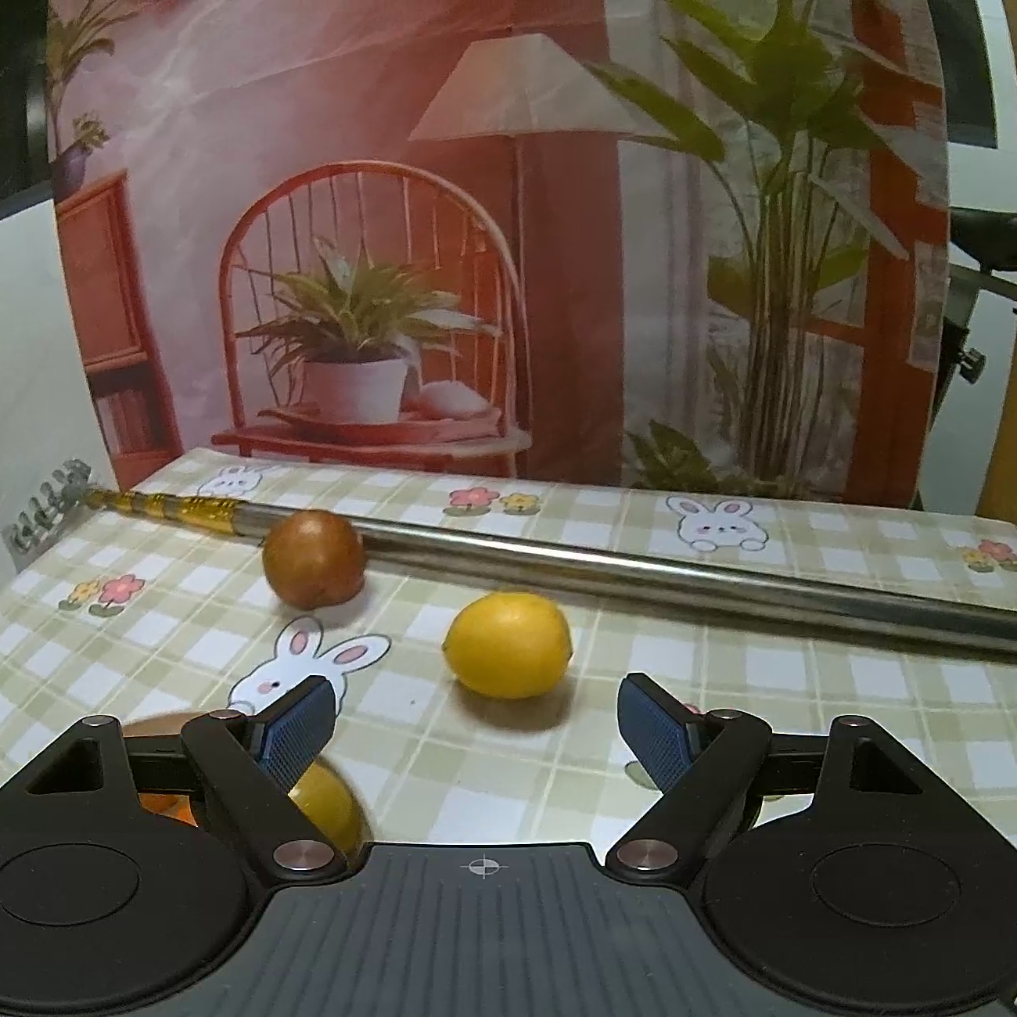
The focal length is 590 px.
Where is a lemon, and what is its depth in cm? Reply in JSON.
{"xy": [510, 648], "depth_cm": 27.1}
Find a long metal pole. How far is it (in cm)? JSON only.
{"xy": [944, 627], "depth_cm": 26.7}
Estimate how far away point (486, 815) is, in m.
0.24
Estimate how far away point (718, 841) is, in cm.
6.2
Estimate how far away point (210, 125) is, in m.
0.55
